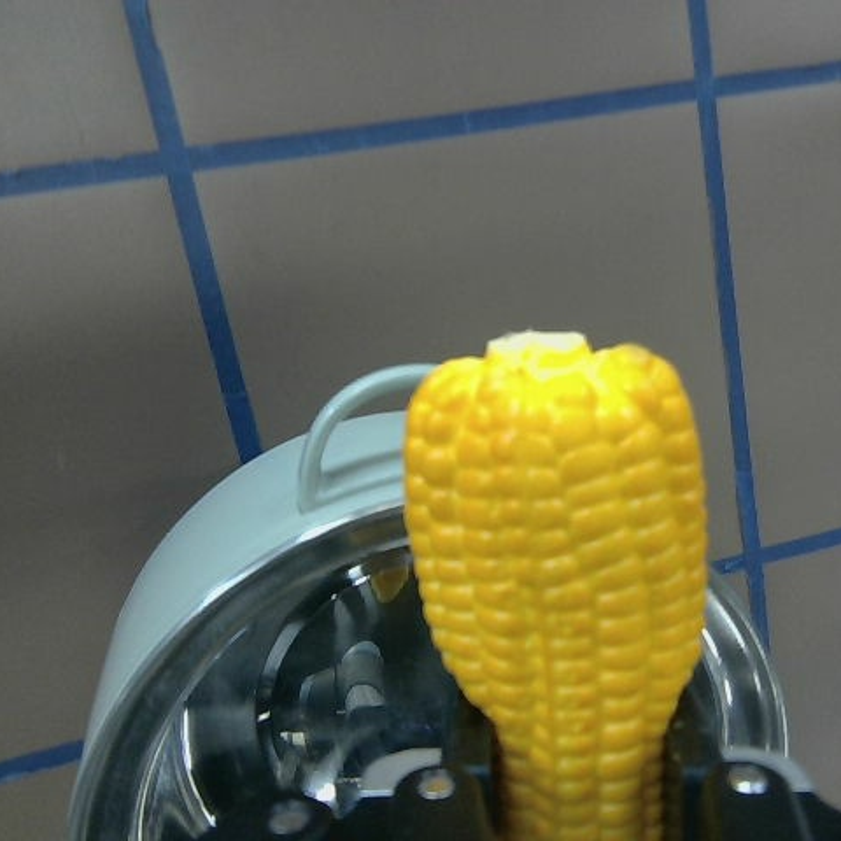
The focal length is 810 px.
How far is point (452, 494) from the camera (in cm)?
11.7
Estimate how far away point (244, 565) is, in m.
0.24
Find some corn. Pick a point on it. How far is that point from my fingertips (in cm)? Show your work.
Where the fingertips would meet: at (564, 714), depth ~ 16.0 cm
Corn: at (558, 577), depth ~ 11.4 cm
Forward = object depth - fingertip depth = 11.4 - 16.0 = -4.6 cm
Right of the fingertips ~ -0.4 cm
Down from the fingertips ~ -3.6 cm
Total distance = sqrt(forward**2 + right**2 + down**2) = sqrt((-4.6)**2 + (-0.4)**2 + (-3.6)**2) = 5.9 cm
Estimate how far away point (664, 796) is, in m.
0.13
